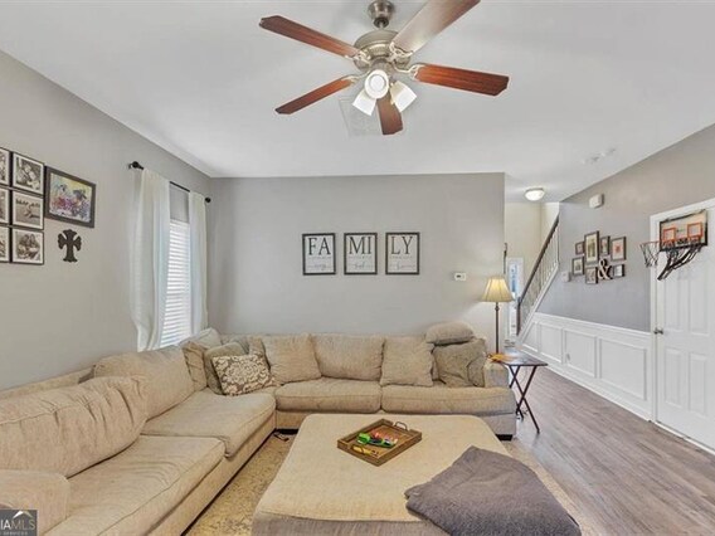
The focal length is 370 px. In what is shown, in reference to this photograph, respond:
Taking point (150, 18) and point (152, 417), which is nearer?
point (150, 18)

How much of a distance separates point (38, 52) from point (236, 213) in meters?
2.55

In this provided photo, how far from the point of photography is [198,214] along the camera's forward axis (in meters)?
4.10

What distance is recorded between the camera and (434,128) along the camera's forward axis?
9.99 feet

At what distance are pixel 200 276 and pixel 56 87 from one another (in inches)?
84.0

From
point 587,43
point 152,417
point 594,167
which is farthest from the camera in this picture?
point 594,167

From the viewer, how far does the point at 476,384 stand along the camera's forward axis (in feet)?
11.0

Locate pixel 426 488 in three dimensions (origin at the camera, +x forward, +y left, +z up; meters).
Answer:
(1.69, -0.31, -1.01)

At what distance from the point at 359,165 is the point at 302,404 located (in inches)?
98.8

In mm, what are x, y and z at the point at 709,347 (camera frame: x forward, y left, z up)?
(3023, -2906, -660)

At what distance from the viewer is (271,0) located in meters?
1.66

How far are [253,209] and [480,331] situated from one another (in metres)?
3.08

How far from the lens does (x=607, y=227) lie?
4482 millimetres

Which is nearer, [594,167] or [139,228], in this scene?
[139,228]

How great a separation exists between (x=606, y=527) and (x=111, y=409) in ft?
9.50

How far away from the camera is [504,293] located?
3.92m

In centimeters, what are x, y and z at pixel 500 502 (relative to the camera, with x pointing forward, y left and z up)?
(157, -61, -100)

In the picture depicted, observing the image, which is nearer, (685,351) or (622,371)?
(685,351)

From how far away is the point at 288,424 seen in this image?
334cm

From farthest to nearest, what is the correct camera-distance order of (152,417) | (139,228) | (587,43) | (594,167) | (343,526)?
(594,167) > (139,228) > (152,417) > (587,43) > (343,526)

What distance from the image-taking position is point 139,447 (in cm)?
215

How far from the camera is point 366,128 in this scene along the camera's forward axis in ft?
9.24

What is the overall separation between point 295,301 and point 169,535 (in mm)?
2808
